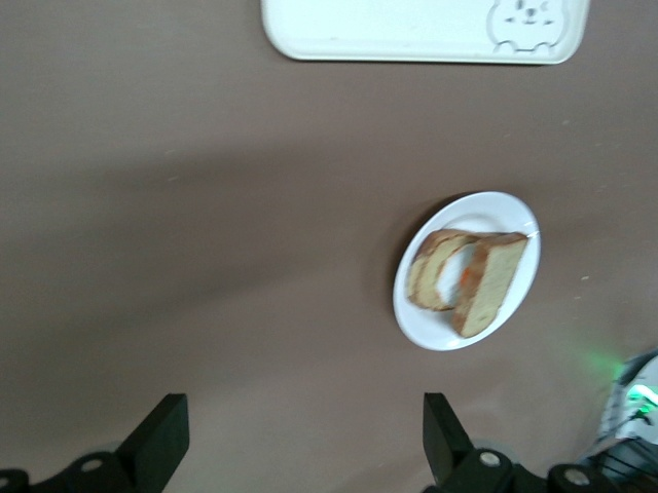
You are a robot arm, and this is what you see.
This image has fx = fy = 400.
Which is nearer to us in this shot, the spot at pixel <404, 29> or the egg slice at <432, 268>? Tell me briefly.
The nearer one is the spot at pixel <404, 29>.
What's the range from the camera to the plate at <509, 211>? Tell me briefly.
50.8cm or so.
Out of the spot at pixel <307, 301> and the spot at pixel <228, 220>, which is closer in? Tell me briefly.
It looks like the spot at pixel <228, 220> is nearer.
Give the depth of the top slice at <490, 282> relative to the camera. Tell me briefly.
About 48.1cm from the camera.
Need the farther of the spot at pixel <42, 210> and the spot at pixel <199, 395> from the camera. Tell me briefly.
It would be the spot at pixel <199, 395>.
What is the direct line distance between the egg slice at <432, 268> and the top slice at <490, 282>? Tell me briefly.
I get 7.3cm.
